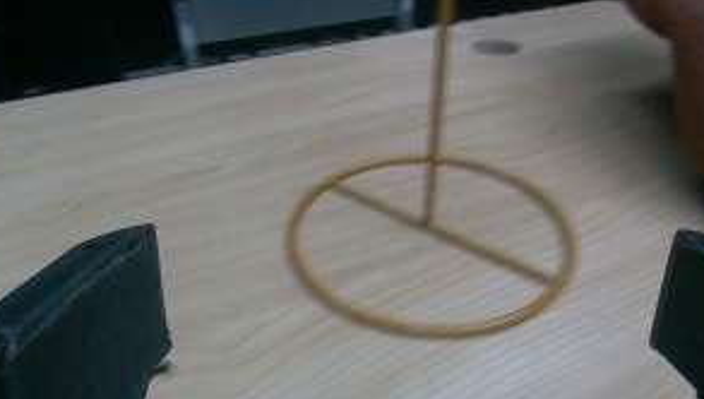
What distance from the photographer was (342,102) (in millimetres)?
452

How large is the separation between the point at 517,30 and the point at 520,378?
483 mm

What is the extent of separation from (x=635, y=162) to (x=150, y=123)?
1.209ft

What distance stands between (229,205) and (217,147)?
7.8cm

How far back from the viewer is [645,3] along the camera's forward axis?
1.169 feet

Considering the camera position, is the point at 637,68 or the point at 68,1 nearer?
the point at 637,68

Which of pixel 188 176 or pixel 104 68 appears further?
pixel 104 68

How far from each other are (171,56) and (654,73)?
1496 millimetres

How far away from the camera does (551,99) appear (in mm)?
445

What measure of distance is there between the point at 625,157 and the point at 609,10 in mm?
381

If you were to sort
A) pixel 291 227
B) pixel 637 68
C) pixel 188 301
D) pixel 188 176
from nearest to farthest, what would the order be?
pixel 188 301
pixel 291 227
pixel 188 176
pixel 637 68

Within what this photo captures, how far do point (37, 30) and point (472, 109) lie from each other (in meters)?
1.55

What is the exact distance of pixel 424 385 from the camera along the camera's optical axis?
0.699 feet

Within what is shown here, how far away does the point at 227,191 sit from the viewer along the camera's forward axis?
1.128 ft

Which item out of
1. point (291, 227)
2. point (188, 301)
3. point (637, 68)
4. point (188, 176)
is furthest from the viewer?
point (637, 68)

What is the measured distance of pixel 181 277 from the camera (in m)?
0.27

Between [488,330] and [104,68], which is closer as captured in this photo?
[488,330]

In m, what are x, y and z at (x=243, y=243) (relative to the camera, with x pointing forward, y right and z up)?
(0.297, -0.061, -0.026)

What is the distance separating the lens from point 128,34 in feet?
5.19

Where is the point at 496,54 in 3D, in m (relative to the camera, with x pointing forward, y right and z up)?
(0.539, 0.147, 0.148)

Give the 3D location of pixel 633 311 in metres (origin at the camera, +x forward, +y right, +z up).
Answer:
(0.244, 0.135, -0.054)

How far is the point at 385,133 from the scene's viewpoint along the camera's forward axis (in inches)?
15.87

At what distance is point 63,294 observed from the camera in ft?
0.22
